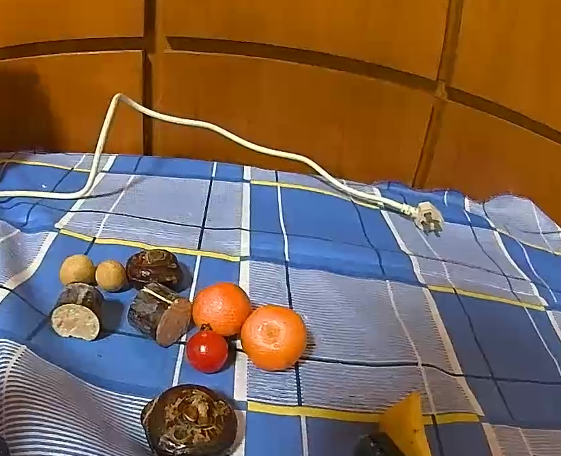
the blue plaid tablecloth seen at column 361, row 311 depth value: 33.5 centimetres
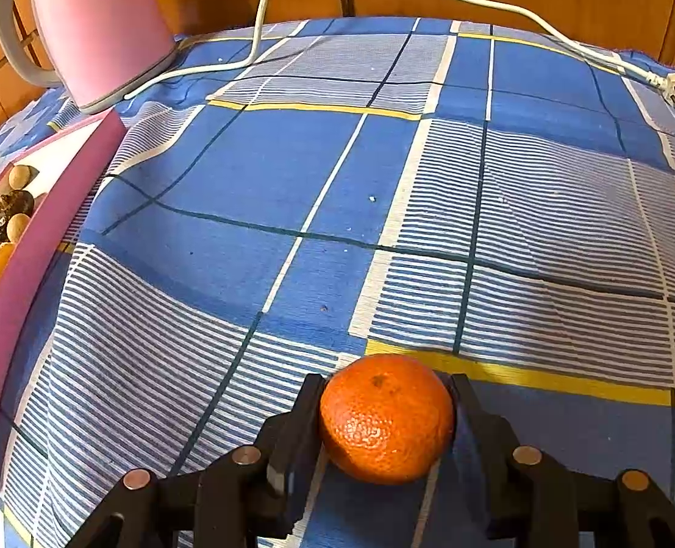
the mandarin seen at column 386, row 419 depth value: 9.0 centimetres
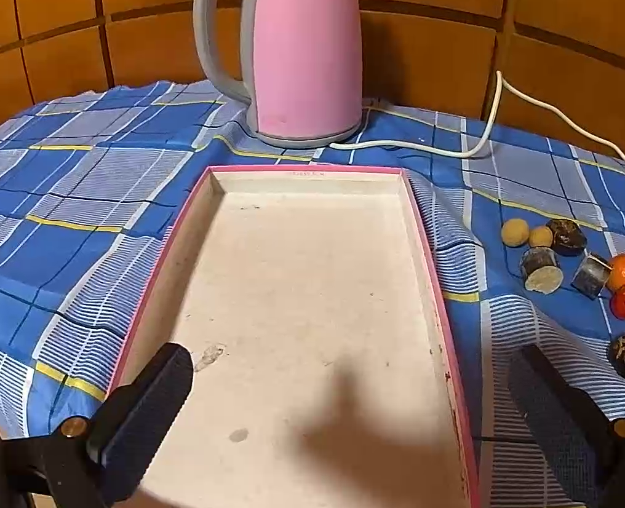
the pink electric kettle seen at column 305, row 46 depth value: 35.4 centimetres
